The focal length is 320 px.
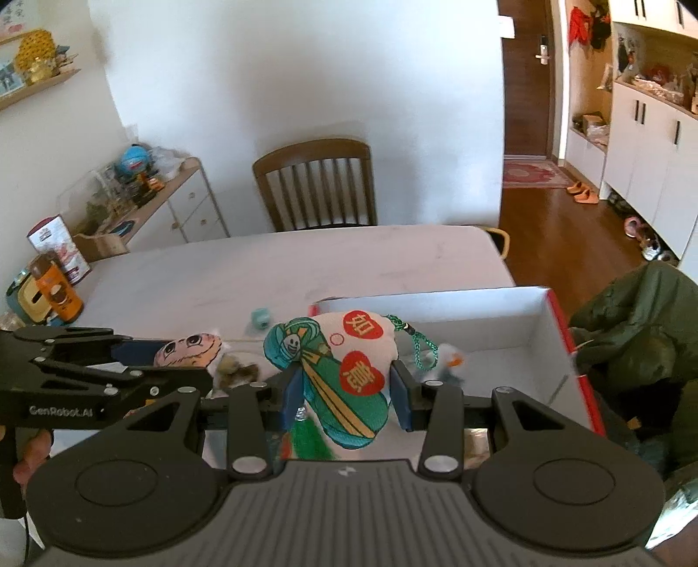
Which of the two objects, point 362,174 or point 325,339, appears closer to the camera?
point 325,339

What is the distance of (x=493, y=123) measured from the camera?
3.487 ft

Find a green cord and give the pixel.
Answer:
(419, 345)

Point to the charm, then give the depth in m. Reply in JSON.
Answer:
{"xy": [188, 351], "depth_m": 0.189}

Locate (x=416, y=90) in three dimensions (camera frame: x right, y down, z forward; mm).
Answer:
(259, -740, 1018)

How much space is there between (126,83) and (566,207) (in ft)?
8.993

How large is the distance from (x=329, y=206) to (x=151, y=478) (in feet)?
4.250

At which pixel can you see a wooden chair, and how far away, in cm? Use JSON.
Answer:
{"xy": [316, 188], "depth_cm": 125.1}

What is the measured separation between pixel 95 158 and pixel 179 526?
1.510 metres

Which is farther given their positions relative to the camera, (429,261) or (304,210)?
(304,210)

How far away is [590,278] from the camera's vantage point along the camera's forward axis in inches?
55.87

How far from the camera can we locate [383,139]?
3.846 ft

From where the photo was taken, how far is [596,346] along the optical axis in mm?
571

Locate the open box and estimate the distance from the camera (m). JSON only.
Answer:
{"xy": [480, 314], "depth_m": 0.364}

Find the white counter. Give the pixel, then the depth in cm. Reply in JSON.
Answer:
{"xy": [306, 271], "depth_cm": 59.7}

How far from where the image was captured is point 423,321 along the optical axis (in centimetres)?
38.0

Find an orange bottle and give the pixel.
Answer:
(57, 290)

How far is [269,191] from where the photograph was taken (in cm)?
120.6

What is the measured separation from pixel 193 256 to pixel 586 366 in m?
0.962

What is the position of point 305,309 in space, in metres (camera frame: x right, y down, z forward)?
(-0.067, 0.029, 0.526)

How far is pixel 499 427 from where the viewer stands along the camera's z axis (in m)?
0.071

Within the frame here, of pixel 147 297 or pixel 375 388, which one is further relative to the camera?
pixel 147 297

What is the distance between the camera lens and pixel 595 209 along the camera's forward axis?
1.837 m
